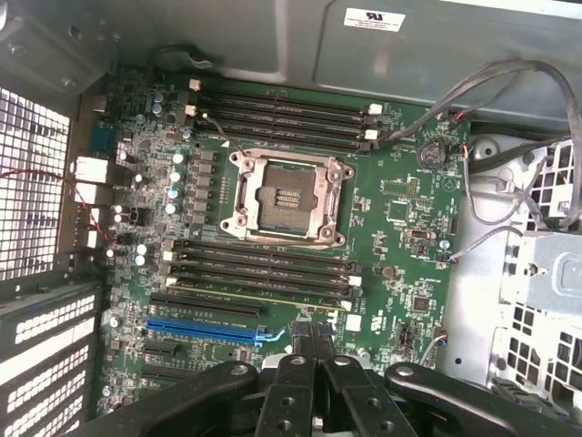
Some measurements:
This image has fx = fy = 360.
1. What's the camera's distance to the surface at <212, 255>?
29.4cm
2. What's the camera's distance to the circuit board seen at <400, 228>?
29.7cm
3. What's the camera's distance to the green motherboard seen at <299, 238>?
29.4cm
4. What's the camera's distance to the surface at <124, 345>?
29.8cm
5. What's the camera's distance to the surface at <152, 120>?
29.6cm
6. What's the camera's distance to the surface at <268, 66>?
27.4cm
